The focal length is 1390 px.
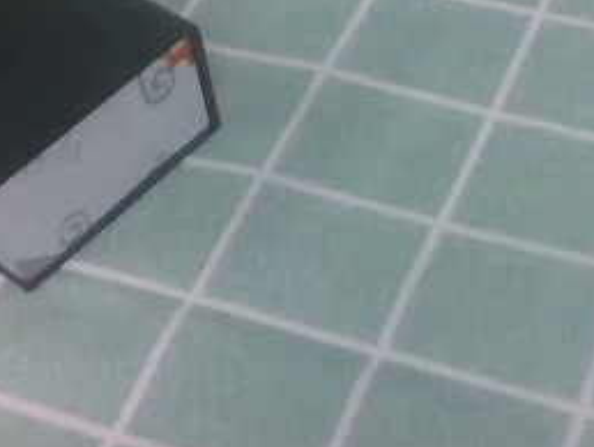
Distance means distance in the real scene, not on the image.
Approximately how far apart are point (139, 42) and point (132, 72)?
0.010 m

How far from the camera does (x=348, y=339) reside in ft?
1.082

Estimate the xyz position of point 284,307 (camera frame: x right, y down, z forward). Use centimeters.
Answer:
(-0.3, 2.0, 33.8)

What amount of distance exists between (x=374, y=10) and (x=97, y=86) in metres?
0.097

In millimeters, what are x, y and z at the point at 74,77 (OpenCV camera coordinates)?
(-53, -35, 343)

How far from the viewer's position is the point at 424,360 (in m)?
0.323

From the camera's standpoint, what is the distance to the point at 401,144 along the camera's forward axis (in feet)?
1.207

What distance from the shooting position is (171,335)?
0.337m

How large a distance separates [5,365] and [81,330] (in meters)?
0.019

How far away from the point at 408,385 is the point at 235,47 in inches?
4.94

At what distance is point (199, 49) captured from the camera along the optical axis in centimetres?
35.8

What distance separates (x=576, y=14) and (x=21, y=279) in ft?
0.554

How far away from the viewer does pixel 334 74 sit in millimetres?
387

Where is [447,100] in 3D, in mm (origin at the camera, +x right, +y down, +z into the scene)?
(41, -34, 376)

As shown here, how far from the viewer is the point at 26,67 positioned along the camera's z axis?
346 millimetres

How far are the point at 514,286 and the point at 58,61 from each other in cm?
12.3

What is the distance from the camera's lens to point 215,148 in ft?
1.228

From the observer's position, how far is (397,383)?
1.051 feet
